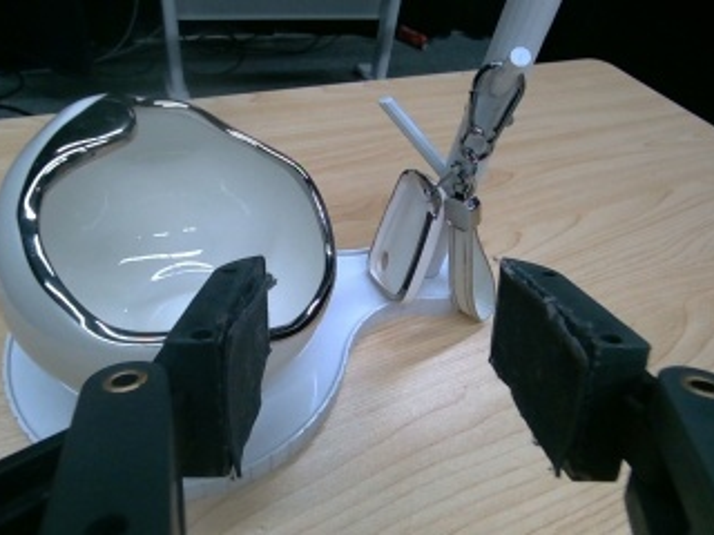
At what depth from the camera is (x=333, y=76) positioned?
1832 millimetres

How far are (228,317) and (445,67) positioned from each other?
222.3 centimetres

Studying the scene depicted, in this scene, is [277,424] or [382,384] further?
[382,384]

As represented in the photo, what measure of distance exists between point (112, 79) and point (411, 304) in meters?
1.695

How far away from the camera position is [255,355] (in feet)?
0.287

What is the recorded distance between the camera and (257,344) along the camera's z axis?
90 mm

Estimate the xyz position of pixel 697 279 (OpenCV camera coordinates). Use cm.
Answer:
(24.4, 0.9, 35.8)

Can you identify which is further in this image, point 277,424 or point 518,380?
point 277,424

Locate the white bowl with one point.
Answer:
(163, 224)

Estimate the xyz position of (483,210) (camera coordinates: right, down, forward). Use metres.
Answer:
(0.095, -0.043, 0.373)

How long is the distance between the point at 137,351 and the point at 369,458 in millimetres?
127

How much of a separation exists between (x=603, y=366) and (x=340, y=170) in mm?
324

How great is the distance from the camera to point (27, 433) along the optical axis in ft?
0.640

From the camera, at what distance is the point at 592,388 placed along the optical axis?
73 millimetres

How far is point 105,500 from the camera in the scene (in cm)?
4.8

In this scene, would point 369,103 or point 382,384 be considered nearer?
point 382,384

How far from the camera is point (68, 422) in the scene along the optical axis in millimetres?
202

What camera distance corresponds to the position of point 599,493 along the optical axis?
23.6cm
